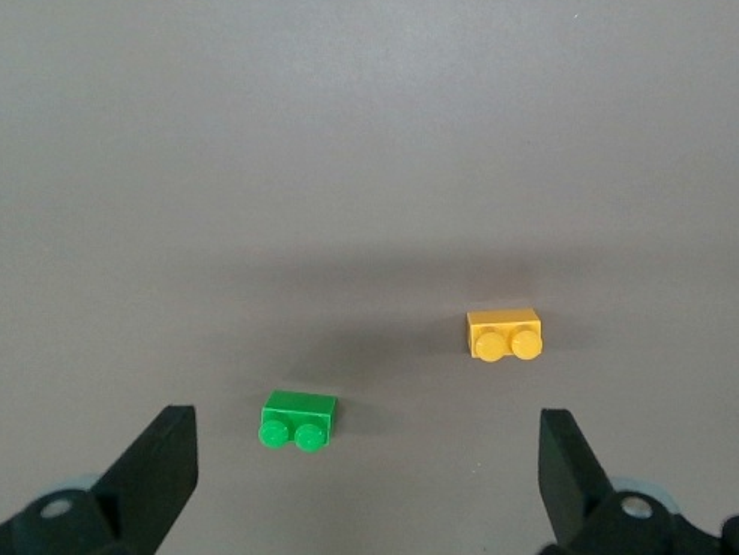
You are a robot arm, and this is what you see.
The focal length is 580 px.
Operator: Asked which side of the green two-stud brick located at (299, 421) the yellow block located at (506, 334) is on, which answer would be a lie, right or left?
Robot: left
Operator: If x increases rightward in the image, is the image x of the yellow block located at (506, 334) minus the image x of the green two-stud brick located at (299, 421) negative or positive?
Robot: positive
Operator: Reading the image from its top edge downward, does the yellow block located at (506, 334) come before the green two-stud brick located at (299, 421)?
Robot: yes
